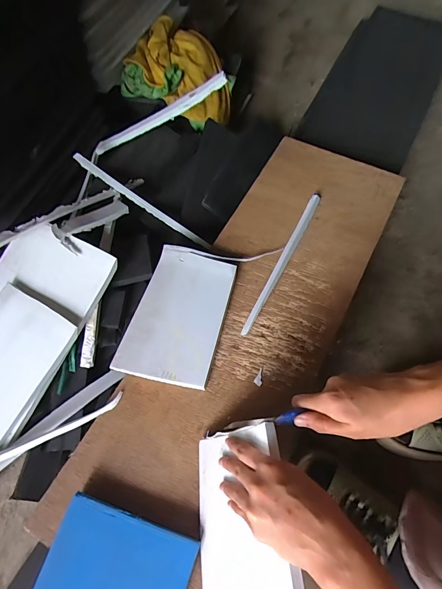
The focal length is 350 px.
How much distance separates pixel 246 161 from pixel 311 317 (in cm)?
35.3

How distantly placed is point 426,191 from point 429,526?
0.649m

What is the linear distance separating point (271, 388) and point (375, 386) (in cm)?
16.0

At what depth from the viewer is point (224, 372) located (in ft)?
1.538

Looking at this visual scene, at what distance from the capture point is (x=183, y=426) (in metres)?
0.441

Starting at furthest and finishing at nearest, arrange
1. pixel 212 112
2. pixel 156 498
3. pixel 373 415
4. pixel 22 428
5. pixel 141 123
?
pixel 212 112 → pixel 141 123 → pixel 22 428 → pixel 156 498 → pixel 373 415

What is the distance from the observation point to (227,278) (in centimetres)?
50.7

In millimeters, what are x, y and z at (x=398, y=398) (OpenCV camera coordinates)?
(157, 92, 306)

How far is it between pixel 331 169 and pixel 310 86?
1.253 ft

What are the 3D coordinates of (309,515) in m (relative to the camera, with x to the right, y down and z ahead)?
(0.072, 0.179, 0.281)

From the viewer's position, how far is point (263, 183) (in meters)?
0.596

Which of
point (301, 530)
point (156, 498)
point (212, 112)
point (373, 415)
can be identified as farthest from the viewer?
point (212, 112)

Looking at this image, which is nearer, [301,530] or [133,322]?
[301,530]

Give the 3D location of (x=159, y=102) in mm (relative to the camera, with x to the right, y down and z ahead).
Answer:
(-117, -364, 658)

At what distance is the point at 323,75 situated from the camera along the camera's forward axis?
851mm

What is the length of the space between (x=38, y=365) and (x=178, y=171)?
1.271 ft

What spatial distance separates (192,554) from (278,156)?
58.7 centimetres

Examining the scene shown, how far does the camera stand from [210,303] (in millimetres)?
502

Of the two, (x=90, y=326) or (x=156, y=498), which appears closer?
(x=156, y=498)

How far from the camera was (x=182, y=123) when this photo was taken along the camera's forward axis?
68.5 centimetres

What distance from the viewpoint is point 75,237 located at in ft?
1.605

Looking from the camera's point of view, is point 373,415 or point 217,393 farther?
point 217,393

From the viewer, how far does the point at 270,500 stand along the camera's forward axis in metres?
0.292
